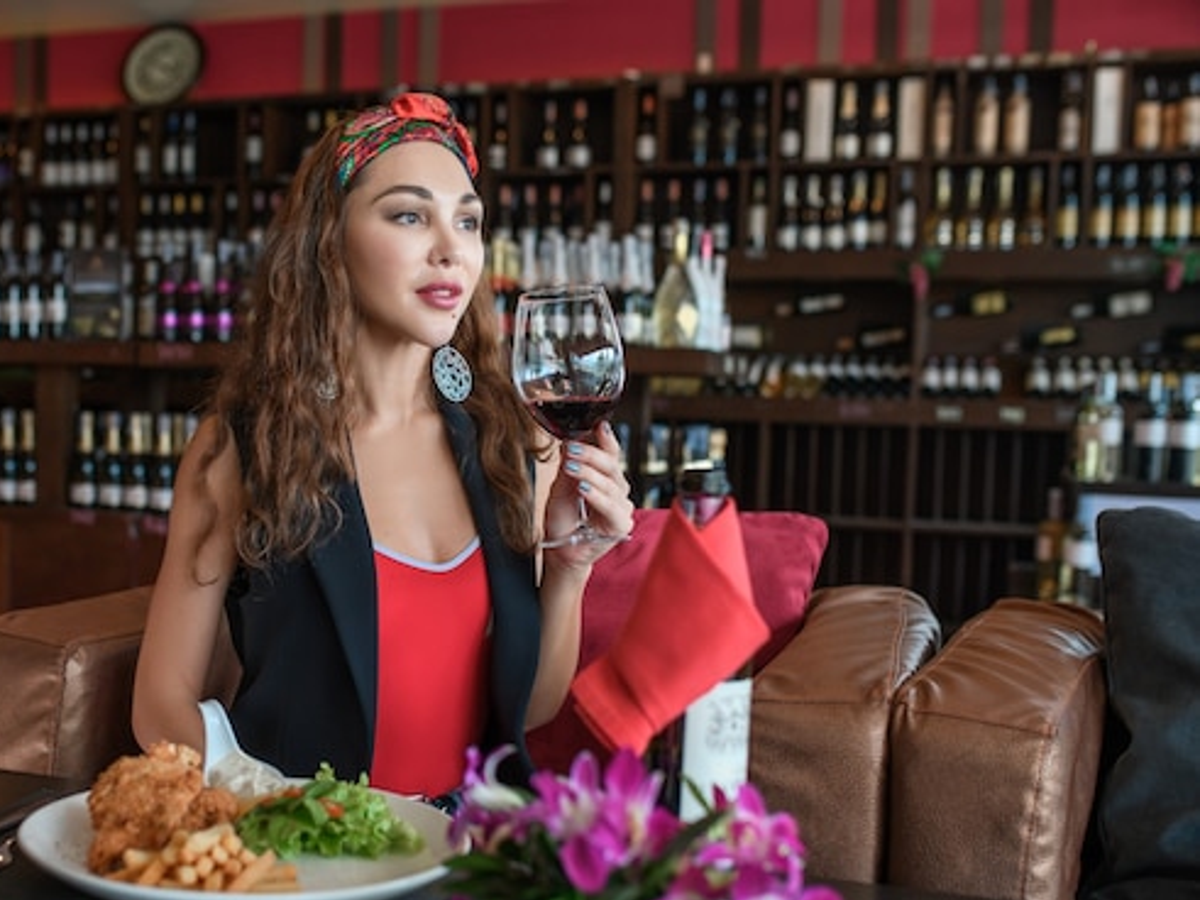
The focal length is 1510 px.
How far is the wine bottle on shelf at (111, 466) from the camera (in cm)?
529.7
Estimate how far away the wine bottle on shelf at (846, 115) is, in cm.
684.8
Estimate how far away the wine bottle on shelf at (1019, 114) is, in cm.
657.4
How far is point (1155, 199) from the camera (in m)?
6.441
